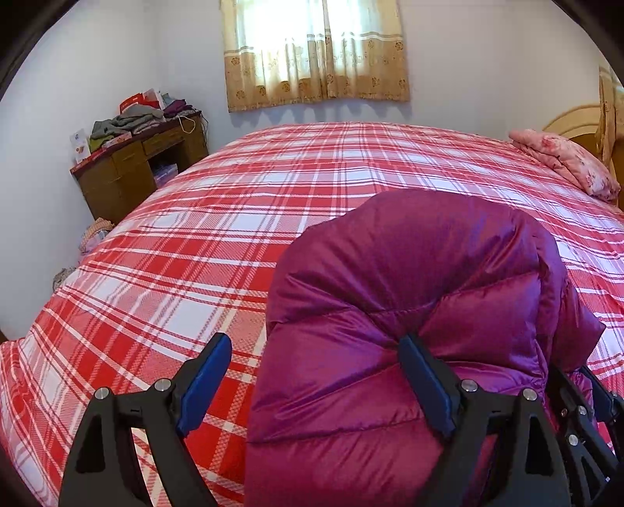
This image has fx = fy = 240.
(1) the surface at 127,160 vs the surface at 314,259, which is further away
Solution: surface at 127,160
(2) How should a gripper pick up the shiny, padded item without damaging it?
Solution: Pinch a fold gently, without snagging it.
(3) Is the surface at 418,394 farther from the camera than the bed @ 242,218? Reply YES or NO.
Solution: NO
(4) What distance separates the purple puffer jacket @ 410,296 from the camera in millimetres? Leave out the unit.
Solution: 111
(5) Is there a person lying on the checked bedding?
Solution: No, nobody is lying on the bedding.
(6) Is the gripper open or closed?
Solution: It is open.
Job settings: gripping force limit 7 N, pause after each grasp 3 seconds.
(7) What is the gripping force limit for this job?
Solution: 7 N
